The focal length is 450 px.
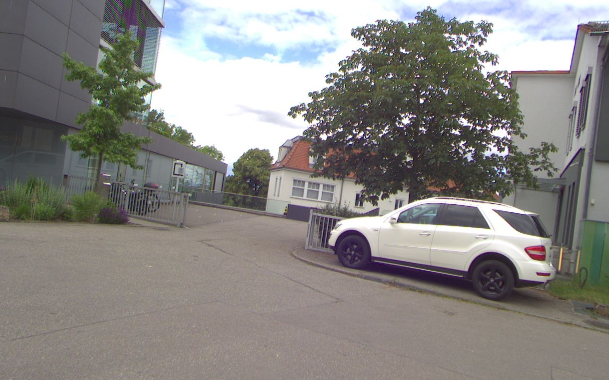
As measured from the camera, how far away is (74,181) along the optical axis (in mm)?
16400

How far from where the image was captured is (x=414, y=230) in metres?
9.23

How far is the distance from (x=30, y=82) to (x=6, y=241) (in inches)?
331

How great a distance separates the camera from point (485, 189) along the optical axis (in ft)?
37.8

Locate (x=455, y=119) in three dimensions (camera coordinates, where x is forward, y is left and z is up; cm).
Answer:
(1345, -455, 205)

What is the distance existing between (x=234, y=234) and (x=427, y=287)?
7990 mm

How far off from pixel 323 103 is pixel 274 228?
8858 millimetres

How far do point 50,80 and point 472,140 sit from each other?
529 inches

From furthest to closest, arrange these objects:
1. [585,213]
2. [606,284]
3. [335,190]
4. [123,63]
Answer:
[335,190] → [585,213] → [123,63] → [606,284]

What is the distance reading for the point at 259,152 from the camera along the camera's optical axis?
74.1m

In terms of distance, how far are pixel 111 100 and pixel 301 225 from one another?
49.3 feet

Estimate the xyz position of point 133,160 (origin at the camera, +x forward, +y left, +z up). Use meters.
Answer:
(12.62, 4.83, 0.80)

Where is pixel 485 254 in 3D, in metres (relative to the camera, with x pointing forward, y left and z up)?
(8.54, -3.47, -1.19)

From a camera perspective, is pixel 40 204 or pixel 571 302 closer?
pixel 571 302

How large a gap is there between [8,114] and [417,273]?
14318 millimetres

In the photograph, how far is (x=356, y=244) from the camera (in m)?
10.3

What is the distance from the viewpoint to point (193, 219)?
1878cm

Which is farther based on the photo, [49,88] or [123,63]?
[49,88]

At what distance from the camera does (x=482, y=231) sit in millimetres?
8612

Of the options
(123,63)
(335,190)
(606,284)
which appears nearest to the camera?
(606,284)

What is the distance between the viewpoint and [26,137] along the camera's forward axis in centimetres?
1671

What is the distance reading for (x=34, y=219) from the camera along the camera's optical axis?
1118 centimetres

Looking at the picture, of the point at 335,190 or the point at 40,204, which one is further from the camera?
the point at 335,190
